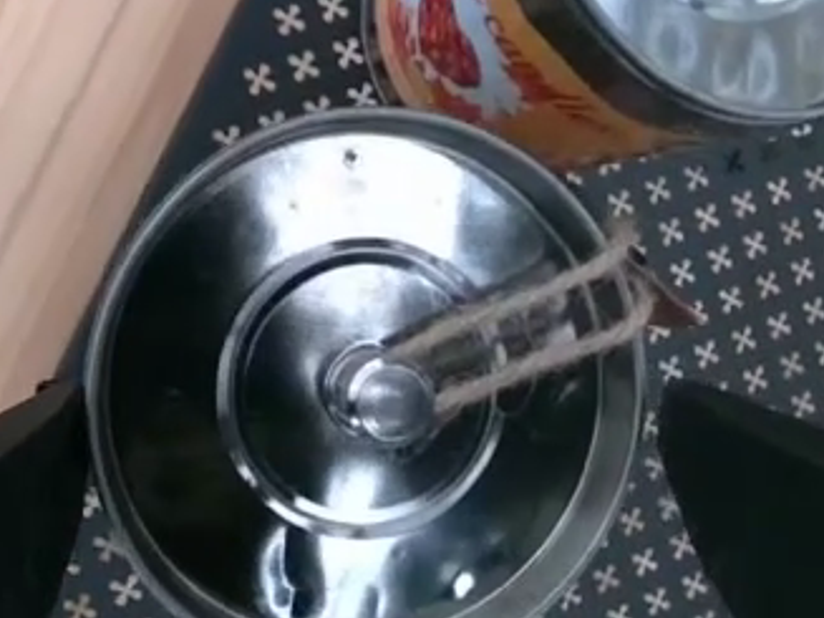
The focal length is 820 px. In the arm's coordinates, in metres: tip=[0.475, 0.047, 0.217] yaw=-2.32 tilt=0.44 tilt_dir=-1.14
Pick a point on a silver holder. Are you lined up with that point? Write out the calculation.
Silver holder: pixel (366, 389)
Going straight down, the gripper lands at: (386, 425)
Error right in the image: about -0.003 m
Error up in the image: about 0.005 m
Image right, in the arm's axes = (cos(yaw), sin(yaw)) = (cos(-2.32), sin(-2.32)) = (-0.681, -0.732)
Image up, in the arm's axes = (-sin(yaw), cos(yaw)) = (0.732, -0.681)
Move = error right * image right + error up * image up = -0.003 * (-0.681, -0.732) + 0.005 * (0.732, -0.681) = (0.006, -0.001) m
Target = tip + move = (0.475, 0.047) + (0.006, -0.001) = (0.481, 0.046) m
Length of the move = sqrt(0.006^2 + (-0.001)^2) = 0.006 m
Lined up (within 0.02 m)? 0.006 < 0.02, so yes
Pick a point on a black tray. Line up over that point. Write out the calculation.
Black tray: pixel (810, 253)
Going straight down, the gripper lands at: (386, 425)
Error right in the image: about 0.141 m
Error up in the image: about 0.032 m
Image right, in the arm's axes = (cos(yaw), sin(yaw)) = (cos(-2.32), sin(-2.32)) = (-0.681, -0.732)
Image up, in the arm's axes = (-sin(yaw), cos(yaw)) = (0.732, -0.681)
Move = error right * image right + error up * image up = 0.141 * (-0.681, -0.732) + 0.032 * (0.732, -0.681) = (-0.073, -0.125) m
Target = tip + move = (0.475, 0.047) + (-0.073, -0.125) = (0.402, -0.078) m
Length of the move = sqrt((-0.073)^2 + (-0.125)^2) = 0.145 m
Lined up to begin with (within 0.02 m)? 0.145 >= 0.02, so no
